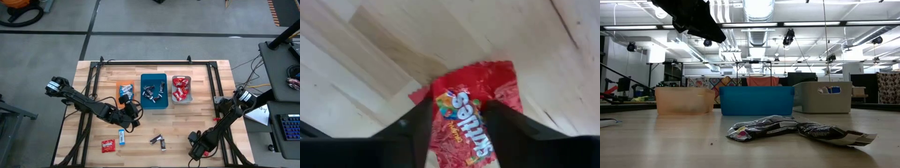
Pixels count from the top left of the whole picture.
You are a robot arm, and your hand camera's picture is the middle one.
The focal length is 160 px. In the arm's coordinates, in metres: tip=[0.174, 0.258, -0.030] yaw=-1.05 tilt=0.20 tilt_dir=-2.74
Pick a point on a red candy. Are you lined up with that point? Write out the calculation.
Red candy: at (475, 119)
Going straight down, the gripper lands at: (462, 105)
Offset right in the picture ≈ 0.008 m
Offset up in the picture ≈ -0.006 m
Picture right, in the arm's axes = (cos(yaw), sin(yaw)) = (cos(-1.05), sin(-1.05)) = (0.498, -0.867)
Picture up, in the arm's axes = (-sin(yaw), cos(yaw)) = (0.867, 0.498)
Move = offset right × picture right + offset up × picture up = 0.008 × (0.498, -0.867) + (-0.006) × (0.867, 0.498) = (-0.001, -0.010) m
Target = tip + move = (0.174, 0.258) + (-0.001, -0.010) = (0.173, 0.248) m
Length of the move = √((-0.001)² + (-0.010)²) = 0.010 m
Lined up (within 0.02 m)? 0.010 < 0.02, so yes
